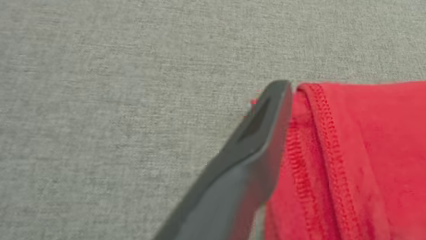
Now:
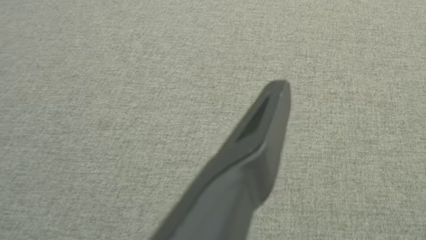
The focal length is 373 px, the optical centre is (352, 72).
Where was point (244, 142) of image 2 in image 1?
on the gripper
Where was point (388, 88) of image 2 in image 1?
hidden
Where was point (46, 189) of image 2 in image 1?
out of view
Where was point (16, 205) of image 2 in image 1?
out of view
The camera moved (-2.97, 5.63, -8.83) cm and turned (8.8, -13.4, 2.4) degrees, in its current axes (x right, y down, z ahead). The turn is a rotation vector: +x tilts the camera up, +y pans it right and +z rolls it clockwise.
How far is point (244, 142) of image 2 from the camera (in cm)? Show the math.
Match in image 1: it moves with the camera, so can't triangulate
Estimated depth ≈ 8.1 cm
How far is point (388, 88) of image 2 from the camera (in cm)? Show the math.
Match in image 1: hidden, so can't triangulate
Estimated depth ≈ 25.4 cm
